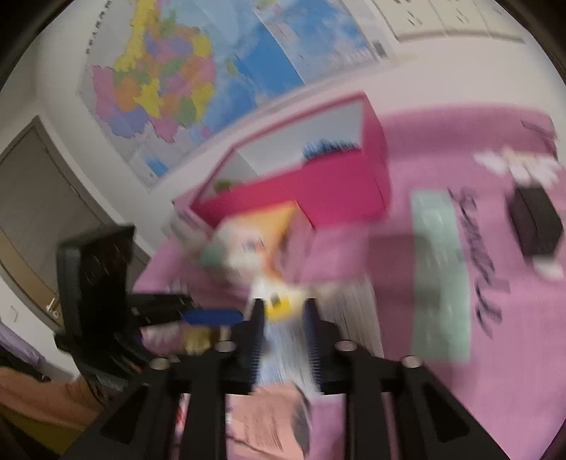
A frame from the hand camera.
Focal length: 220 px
Input: When you look at this picture and think about how far things are from the camera, which would you say is nearer, the surface at (x=155, y=266) or the surface at (x=318, y=170)?
Options: the surface at (x=318, y=170) | the surface at (x=155, y=266)
Output: the surface at (x=318, y=170)
Input: Which one is closer up, the surface at (x=368, y=163) or the surface at (x=298, y=171)?
Options: the surface at (x=368, y=163) | the surface at (x=298, y=171)
Output: the surface at (x=368, y=163)
Input: What's the distance between the surface at (x=352, y=226) and the surface at (x=196, y=313)?
Options: 0.189m | 0.108m
Output: 0.189m
Input: Depth-wise, which is further back, the surface at (x=196, y=313) or the surface at (x=221, y=216)?
Options: the surface at (x=196, y=313) | the surface at (x=221, y=216)
Output: the surface at (x=221, y=216)
Input: Compute the depth of the surface at (x=352, y=226) in camera coordinates.
Options: 0.242m | 0.346m
Output: 0.242m
